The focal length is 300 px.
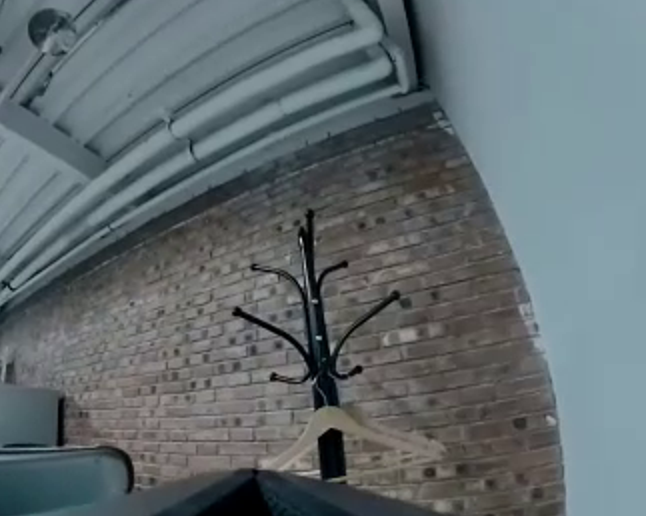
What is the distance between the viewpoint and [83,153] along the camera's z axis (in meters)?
1.523

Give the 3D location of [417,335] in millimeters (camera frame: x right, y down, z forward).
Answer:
(327, 251, 1015)

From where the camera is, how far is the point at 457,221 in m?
1.148

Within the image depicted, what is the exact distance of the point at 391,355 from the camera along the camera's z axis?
1011mm

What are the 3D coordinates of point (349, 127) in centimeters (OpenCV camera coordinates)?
(13.8, -64.3, 151.1)

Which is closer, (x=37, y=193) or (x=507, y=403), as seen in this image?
(x=507, y=403)

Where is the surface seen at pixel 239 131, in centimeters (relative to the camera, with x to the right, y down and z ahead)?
(-36.0, -59.2, 134.5)

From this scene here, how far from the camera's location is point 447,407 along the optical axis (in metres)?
0.887

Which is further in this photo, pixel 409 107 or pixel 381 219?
pixel 409 107

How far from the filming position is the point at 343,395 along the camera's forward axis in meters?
0.994

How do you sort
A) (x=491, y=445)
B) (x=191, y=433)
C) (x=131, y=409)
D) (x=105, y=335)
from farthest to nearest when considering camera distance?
1. (x=105, y=335)
2. (x=131, y=409)
3. (x=191, y=433)
4. (x=491, y=445)

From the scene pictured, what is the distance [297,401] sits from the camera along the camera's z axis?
3.375 ft

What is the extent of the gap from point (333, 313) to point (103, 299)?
1559 millimetres

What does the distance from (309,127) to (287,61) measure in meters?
0.329

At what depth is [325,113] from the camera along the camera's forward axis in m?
1.371

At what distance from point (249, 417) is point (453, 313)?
854 mm

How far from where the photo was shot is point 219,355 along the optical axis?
120.5 centimetres

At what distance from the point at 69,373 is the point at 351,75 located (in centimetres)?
239.2

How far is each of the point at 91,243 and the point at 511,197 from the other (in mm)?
2299

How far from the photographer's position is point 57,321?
1.775 metres

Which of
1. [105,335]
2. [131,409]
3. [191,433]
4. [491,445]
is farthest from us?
[105,335]

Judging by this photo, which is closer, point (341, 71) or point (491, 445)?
point (491, 445)

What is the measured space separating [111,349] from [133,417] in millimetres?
472
